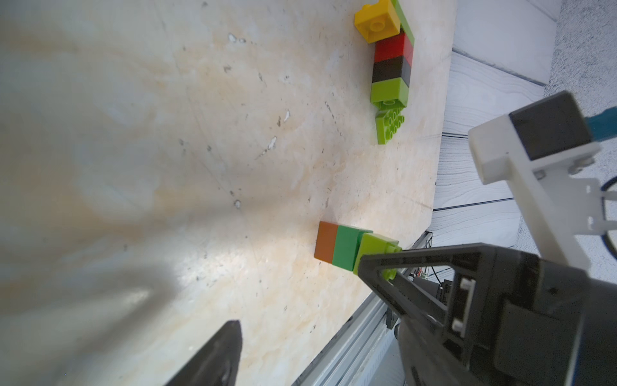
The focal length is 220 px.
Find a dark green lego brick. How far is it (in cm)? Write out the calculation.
Location: (348, 234)
Opposite edges: (344, 268), (355, 227)
Span in pixels = √((355 − 344)² + (268 − 227)²) = 42 px
True span ≈ 3.2 cm
Distance from the camera = focal length × true span ÷ span in pixels = 220 × 3.2 ÷ 42 = 16.8 cm
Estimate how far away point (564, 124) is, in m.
0.107
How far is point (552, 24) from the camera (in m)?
0.488
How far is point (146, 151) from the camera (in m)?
0.085
